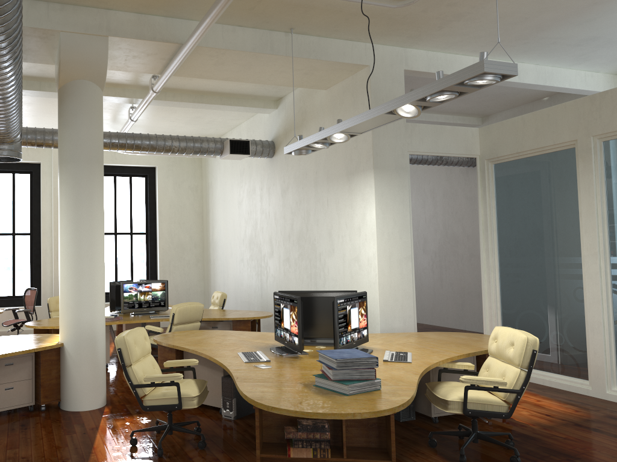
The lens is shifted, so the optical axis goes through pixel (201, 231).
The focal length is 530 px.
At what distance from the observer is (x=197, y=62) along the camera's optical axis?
22.2ft

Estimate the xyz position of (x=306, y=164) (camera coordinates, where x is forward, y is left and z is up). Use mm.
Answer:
(8552, -1684, 1066)

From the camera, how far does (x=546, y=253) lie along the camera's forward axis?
6.65 metres

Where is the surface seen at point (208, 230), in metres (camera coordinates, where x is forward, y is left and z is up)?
(13.10, -0.16, 0.01)

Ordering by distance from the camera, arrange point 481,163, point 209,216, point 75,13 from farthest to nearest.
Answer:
point 209,216 → point 481,163 → point 75,13

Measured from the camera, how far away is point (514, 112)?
10.3 m

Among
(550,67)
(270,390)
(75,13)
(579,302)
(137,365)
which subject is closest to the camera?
(270,390)

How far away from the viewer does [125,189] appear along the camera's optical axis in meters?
21.1

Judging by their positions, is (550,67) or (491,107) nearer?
(550,67)

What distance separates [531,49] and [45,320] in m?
8.04

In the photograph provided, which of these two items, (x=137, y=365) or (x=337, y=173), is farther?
(x=337, y=173)

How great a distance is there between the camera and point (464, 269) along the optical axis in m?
11.5

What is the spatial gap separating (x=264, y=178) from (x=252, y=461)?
6.43m

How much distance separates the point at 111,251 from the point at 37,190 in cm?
843

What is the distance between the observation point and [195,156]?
488 inches

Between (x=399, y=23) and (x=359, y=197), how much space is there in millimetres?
2208

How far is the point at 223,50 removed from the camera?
6.41 metres

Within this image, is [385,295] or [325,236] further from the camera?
[325,236]

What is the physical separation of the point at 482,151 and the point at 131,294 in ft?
18.6

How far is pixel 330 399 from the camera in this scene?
11.1 ft

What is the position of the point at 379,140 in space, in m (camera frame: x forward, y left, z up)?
(6.99, -2.33, 1.19)

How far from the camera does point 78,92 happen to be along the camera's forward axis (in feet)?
19.9

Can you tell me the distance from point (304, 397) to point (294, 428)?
22 cm
